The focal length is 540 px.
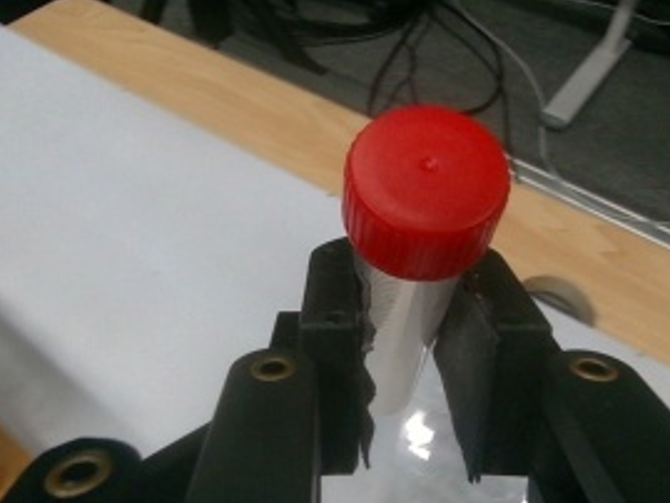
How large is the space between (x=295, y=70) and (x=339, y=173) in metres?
1.175

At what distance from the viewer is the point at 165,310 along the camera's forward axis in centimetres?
30.5

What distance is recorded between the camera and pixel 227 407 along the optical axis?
0.063 metres

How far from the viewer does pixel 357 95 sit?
1409 millimetres

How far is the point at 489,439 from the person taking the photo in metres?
0.077

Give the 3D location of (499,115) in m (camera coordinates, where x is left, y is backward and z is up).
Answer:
(-0.410, -1.342, 0.338)

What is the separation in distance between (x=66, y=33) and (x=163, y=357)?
0.383 m

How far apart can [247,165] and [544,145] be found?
107.9 cm

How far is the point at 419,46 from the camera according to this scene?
153.3 cm

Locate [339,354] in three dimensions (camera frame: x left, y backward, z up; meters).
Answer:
(-0.001, -0.074, -0.014)

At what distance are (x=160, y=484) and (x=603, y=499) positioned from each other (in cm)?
4.8

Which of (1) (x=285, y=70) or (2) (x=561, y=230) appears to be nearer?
(2) (x=561, y=230)

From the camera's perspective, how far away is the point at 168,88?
45.9 cm

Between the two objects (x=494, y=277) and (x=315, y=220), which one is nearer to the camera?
(x=494, y=277)

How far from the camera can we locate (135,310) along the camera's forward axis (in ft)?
1.003

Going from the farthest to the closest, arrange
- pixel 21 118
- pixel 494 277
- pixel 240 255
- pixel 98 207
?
pixel 21 118
pixel 98 207
pixel 240 255
pixel 494 277

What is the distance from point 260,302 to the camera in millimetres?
306

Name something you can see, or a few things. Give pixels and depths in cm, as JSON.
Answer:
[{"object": "red-capped tube", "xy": [422, 240], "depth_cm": 5.3}]
